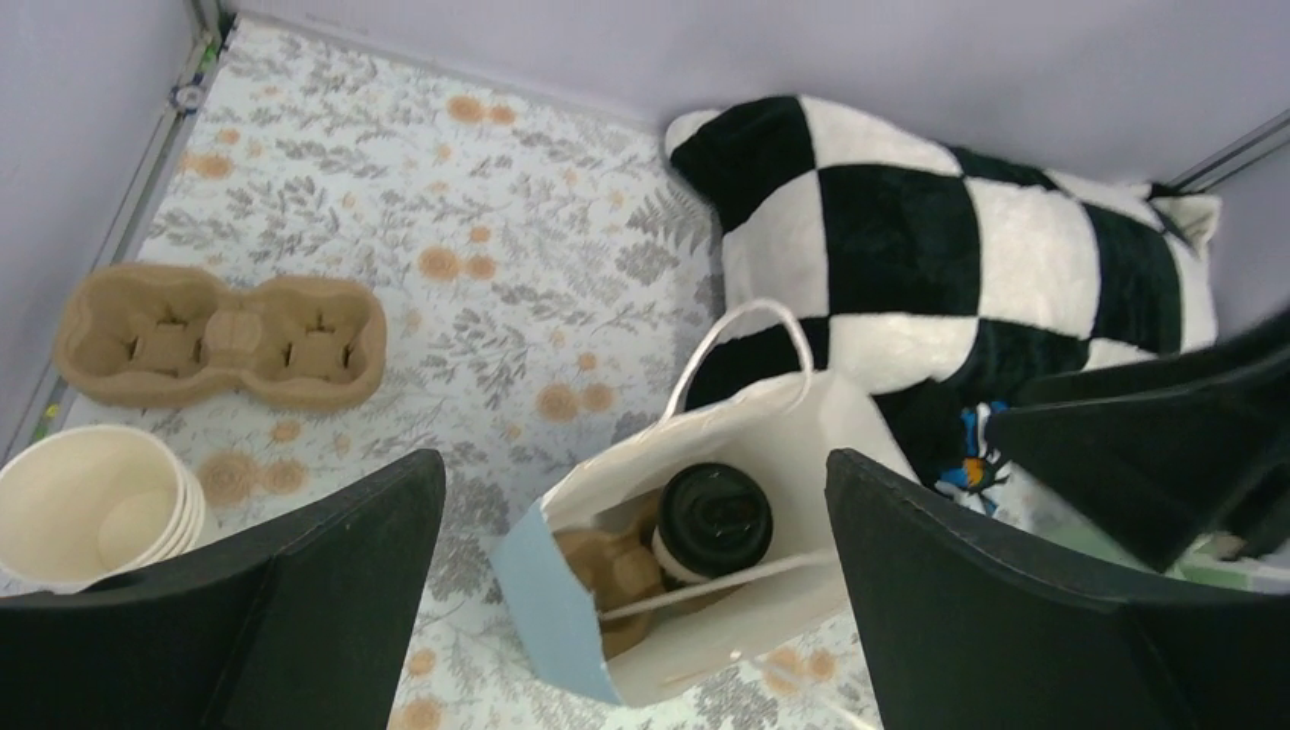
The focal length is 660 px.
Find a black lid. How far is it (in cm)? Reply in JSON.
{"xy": [714, 508], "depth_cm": 48.6}
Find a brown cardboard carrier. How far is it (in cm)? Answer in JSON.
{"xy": [172, 338], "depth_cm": 51.2}
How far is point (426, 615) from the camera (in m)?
0.527
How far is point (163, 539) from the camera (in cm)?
36.1
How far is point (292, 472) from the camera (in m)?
0.534
